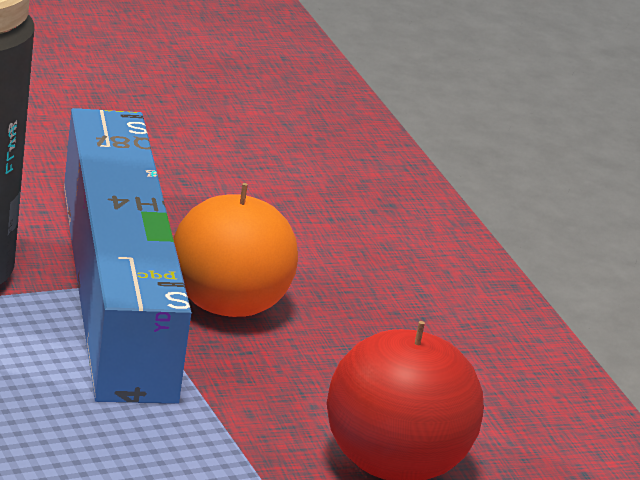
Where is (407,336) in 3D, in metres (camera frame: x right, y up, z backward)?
(0.036, -0.040, -0.778)

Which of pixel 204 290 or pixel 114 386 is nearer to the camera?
pixel 114 386

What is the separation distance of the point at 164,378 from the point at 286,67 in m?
0.408

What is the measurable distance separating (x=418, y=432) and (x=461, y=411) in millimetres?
21

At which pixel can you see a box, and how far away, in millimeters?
(124, 260), 825 millimeters

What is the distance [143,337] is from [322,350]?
11.1 cm

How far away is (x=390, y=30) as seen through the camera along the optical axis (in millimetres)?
3707

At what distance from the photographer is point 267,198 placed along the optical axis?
1.010 meters

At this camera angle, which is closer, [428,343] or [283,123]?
[428,343]

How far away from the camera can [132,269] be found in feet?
2.686

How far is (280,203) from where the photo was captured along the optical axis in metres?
1.007

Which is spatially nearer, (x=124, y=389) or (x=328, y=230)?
(x=124, y=389)

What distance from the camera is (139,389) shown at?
2.652 feet

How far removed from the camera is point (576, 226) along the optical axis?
3041mm

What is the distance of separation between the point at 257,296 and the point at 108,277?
0.086 metres

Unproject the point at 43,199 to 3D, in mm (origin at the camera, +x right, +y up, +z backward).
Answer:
(-143, 21, -970)

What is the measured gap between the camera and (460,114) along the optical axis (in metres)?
3.382

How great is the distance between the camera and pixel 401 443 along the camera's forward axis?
757 millimetres
